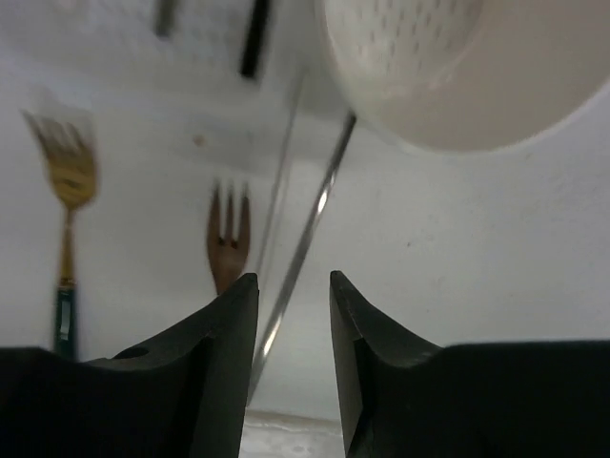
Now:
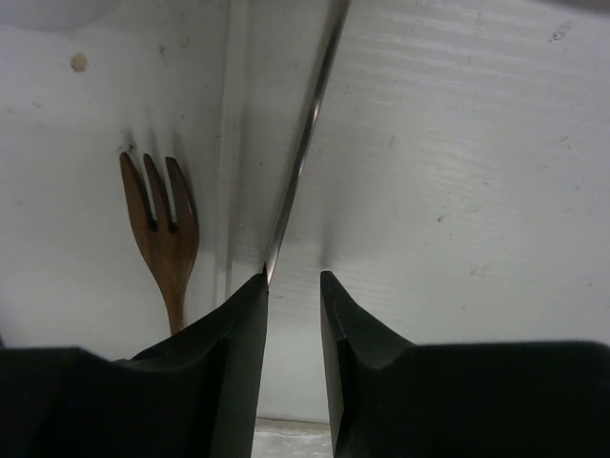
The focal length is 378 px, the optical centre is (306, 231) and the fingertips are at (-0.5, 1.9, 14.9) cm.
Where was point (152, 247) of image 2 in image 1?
[217, 257]
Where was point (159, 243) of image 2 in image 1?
[223, 255]
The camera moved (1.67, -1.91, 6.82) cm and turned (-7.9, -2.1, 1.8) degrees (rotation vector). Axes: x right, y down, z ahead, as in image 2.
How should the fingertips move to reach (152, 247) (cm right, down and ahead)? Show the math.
Match in image 1: (217, 257)
Lens distortion: small
Corrected for the turn = (217, 257) rotated by (7.9, 2.1, -1.8) degrees = (232, 207)
Disparity in x = 232 - 152 = 80 px
Pixels from centre = 232 - 306 = -74 px
Depth = (focal length × move right - pixels from centre × move ahead) / disparity = (378 × 1.67 - (-74) × 6.82) / 80 = (631.26 - (-504.68)) / 80 = 1135.94 / 80 = 14.2 cm
Right of the camera = (x - centre x) × depth / focal length = (152 - 306) × 14.2 / 378 = -5.8 cm
Down from the camera = (y - centre y) × depth / focal length = (247 - 231) × 14.2 / 378 = 0.6 cm
From the fingertips = (right, down, depth) - fingertips = (-5.8, 0.6, 14.2) - (-0.5, 1.9, 14.9) = (-5.3, -1.3, -0.7) cm
Between the fingers? no
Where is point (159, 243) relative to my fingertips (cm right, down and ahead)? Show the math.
Match in image 1: (223, 255)
Lens distortion: small
Corrected for the turn = (223, 255) rotated by (7.9, 2.1, -1.8) degrees = (237, 205)
Disparity in x = 237 - 159 = 78 px
Pixels from centre = 237 - 306 = -69 px
Depth = (focal length × move right - pixels from centre × move ahead) / disparity = (378 × 1.67 - (-69) × 6.82) / 78 = (631.26 - (-470.58)) / 78 = 1101.84 / 78 = 14.1 cm
Right of the camera = (x - centre x) × depth / focal length = (159 - 306) × 14.1 / 378 = -5.5 cm
Down from the camera = (y - centre y) × depth / focal length = (243 - 231) × 14.1 / 378 = 0.4 cm
From the fingertips = (right, down, depth) - fingertips = (-5.5, 0.4, 14.1) - (-0.5, 1.9, 14.9) = (-5.0, -1.5, -0.8) cm
Between the fingers? maybe
